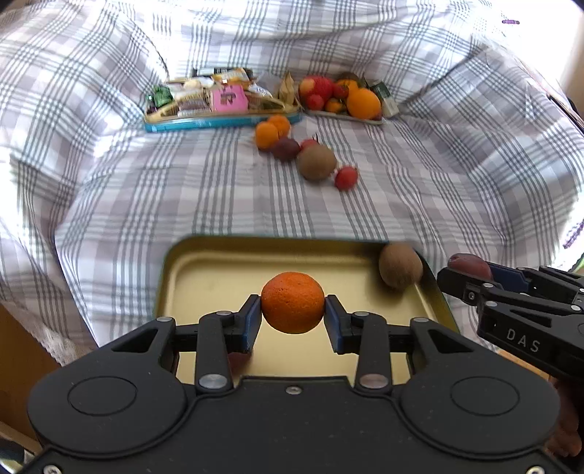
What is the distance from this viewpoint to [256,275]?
0.29 metres

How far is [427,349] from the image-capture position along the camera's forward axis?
0.07 m

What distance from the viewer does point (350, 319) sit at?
107 millimetres

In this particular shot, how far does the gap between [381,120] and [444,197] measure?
0.779 feet

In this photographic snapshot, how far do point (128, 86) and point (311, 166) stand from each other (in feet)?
1.34

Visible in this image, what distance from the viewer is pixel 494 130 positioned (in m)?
0.38

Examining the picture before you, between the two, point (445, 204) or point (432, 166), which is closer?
point (445, 204)

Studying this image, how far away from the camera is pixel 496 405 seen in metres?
0.04

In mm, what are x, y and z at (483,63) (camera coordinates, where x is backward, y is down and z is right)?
(-404, -395, 430)

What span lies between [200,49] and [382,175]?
501 millimetres

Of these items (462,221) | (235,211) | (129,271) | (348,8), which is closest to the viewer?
(129,271)

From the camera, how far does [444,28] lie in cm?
40.8

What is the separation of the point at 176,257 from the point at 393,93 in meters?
0.63

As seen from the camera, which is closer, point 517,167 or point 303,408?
point 303,408

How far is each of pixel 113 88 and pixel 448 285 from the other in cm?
56.6

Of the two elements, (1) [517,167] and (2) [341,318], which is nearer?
(2) [341,318]

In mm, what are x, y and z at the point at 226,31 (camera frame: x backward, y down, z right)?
(-427, -424, -140)

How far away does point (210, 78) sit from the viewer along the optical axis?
50.9 cm

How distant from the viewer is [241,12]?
17.06 inches

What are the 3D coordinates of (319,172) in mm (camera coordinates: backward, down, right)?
(-368, -90, 36)

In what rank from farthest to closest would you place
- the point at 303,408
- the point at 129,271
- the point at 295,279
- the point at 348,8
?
the point at 348,8 → the point at 129,271 → the point at 295,279 → the point at 303,408

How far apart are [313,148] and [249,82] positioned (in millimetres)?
263

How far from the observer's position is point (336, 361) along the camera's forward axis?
24.9 centimetres
